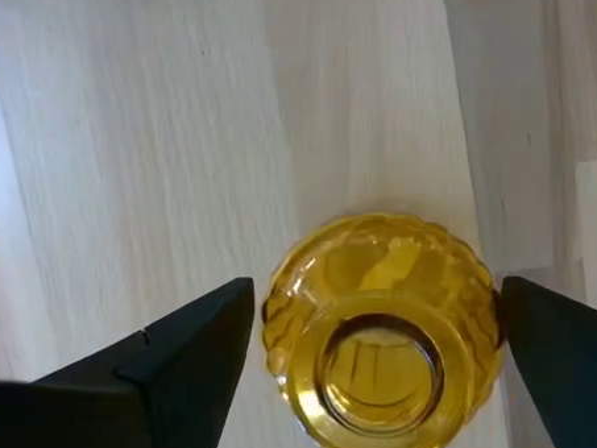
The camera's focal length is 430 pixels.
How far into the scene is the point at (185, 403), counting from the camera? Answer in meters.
0.072 meters.

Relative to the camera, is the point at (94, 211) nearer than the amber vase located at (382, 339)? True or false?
False.

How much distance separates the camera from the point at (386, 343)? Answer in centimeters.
9.7 centimeters.

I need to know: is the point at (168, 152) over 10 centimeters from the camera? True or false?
True.

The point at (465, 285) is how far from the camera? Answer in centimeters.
10.0 centimeters.

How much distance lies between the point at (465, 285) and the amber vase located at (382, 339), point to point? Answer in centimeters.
2.4 centimeters.

